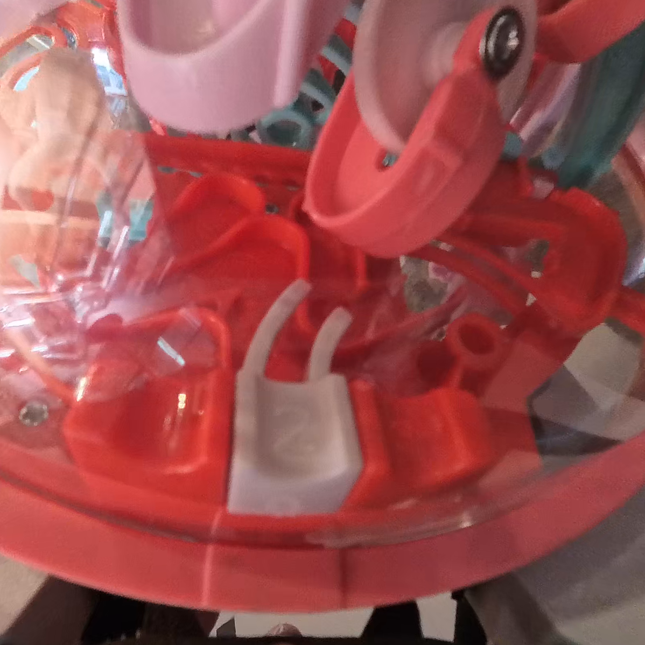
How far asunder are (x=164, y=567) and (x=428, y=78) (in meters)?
0.07

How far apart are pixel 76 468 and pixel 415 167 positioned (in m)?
0.06

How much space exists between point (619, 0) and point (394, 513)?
0.07 meters

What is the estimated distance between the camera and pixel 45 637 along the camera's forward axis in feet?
0.17

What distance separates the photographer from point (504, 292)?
0.219 feet

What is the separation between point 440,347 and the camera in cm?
6.3

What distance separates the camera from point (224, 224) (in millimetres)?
62

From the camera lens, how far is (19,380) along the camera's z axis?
0.170 feet

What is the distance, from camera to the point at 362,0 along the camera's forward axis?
6.4 centimetres

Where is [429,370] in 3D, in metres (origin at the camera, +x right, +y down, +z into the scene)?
(0.015, 0.007, 0.062)

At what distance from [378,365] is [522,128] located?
0.04 meters

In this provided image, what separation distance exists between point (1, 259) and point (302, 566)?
2.26 inches

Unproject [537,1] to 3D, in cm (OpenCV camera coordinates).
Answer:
(2.9, -4.3, 6.8)

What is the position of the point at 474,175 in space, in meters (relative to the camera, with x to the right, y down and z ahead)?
(0.019, -0.018, 0.060)

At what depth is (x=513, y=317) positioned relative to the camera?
0.217ft

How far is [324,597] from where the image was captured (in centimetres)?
5.4

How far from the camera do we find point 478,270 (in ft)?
0.22
